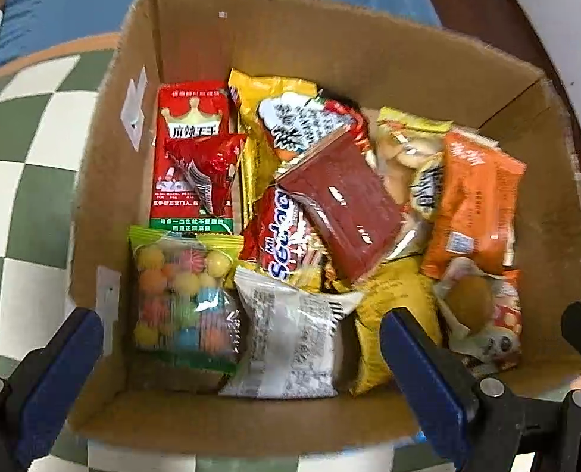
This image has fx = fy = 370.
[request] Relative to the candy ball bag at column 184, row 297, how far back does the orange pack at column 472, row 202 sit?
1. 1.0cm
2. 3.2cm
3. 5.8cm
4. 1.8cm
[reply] 2.
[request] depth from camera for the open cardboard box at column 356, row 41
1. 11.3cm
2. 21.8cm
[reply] 2.
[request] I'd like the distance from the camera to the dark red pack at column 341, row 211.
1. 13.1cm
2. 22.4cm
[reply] 2.
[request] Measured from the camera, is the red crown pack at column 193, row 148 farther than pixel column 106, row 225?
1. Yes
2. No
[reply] 1.
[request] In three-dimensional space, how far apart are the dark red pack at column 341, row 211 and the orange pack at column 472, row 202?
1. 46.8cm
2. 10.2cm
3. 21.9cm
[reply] 2.
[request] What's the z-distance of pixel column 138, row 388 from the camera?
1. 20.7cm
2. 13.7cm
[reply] 1.
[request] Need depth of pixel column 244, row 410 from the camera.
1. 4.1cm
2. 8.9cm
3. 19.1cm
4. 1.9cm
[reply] 3.
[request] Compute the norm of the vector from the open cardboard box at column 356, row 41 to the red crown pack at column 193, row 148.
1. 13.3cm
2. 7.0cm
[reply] 1.
